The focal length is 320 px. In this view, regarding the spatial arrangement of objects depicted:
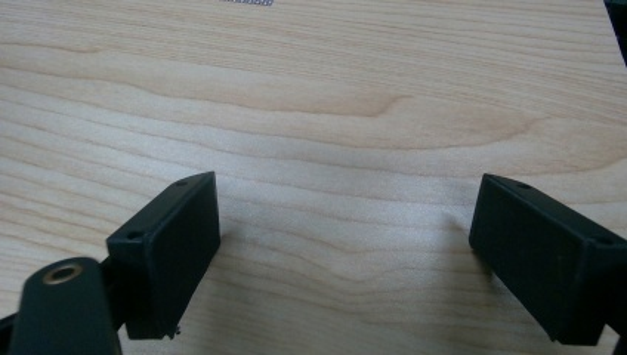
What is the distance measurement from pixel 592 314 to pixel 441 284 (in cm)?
3.8

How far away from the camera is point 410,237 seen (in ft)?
0.333

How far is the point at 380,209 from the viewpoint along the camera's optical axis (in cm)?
10.6

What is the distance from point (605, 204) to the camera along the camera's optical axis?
106mm

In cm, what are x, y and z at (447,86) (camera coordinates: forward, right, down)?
(13.1, 5.5, -3.7)

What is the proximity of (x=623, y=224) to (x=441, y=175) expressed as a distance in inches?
2.29

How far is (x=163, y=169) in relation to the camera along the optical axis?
113mm

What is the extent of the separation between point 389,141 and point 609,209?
0.246 ft

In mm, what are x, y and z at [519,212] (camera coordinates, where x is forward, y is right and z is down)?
(73, 47, 8)

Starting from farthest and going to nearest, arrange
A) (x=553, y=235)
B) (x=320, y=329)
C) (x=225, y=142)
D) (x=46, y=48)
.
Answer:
(x=46, y=48), (x=225, y=142), (x=320, y=329), (x=553, y=235)

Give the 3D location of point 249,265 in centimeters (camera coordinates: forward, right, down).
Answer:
(9.8, -1.9, 2.7)

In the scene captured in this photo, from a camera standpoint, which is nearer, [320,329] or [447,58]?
[320,329]

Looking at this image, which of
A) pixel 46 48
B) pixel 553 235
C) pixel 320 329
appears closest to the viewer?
pixel 553 235

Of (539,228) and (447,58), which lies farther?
(447,58)

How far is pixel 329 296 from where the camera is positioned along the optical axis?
93mm

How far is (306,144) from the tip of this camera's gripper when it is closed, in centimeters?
2.2

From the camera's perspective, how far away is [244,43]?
0.144 m

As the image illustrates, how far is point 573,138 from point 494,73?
0.039 metres

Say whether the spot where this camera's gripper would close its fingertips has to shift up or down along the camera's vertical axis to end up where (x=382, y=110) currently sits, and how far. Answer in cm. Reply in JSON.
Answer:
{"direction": "up", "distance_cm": 3.3}

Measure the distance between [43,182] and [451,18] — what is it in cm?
18.2

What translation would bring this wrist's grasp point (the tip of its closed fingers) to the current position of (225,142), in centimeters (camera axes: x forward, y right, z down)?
(0.6, -4.1, -1.9)

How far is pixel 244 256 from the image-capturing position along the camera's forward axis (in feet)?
0.325

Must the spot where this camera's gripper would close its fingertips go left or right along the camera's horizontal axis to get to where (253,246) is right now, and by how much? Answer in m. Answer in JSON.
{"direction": "left", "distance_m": 0.027}

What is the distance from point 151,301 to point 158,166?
0.213 feet

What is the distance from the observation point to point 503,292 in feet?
0.308

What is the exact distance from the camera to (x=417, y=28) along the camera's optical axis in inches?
5.80
